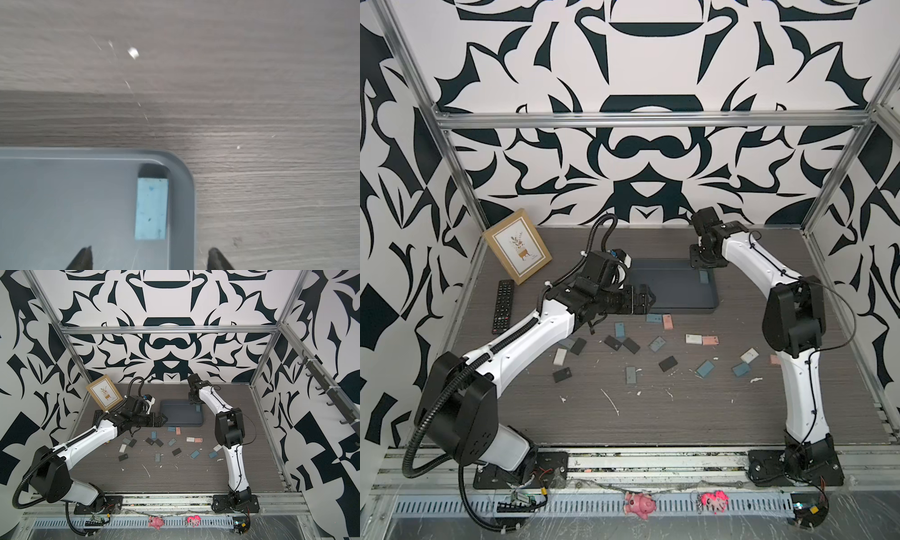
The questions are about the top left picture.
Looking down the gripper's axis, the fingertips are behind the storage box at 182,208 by 2.6 inches.
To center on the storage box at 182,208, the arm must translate right.
